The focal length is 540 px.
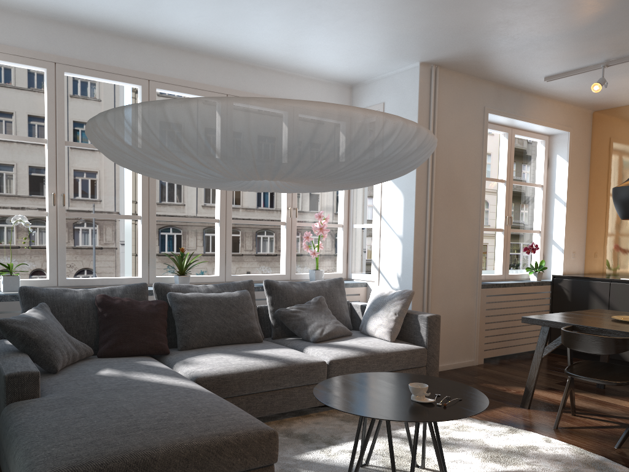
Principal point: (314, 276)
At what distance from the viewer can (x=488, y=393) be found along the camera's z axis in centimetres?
444

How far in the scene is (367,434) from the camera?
2573 mm

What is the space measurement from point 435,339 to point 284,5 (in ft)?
8.72

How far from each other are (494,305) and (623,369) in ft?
6.55

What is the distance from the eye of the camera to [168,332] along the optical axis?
386 cm

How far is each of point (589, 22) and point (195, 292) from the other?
3432 mm

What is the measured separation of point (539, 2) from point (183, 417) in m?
3.36

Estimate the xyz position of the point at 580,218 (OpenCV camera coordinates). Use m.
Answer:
(3.13, -0.68, 6.38)

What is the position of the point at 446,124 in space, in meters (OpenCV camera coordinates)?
(1.22, -1.40, 5.00)

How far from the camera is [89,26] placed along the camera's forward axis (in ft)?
13.4

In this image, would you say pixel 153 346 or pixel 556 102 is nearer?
pixel 153 346

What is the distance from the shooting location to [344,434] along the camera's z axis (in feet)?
11.1

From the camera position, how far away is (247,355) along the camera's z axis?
3.62 meters

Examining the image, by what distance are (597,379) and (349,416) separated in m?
1.59

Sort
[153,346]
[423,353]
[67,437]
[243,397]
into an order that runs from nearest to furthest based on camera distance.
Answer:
[67,437]
[243,397]
[153,346]
[423,353]

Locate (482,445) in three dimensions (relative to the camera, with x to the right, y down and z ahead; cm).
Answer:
(100, 101, 325)

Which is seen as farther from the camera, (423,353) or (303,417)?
(423,353)

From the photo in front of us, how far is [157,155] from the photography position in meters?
1.93

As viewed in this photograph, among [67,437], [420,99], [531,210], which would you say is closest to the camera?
[67,437]

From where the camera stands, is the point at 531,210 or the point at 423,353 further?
the point at 531,210

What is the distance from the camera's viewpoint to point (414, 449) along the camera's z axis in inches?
98.1

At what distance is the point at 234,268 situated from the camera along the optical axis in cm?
5358

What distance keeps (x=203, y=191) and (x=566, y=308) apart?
1974 inches
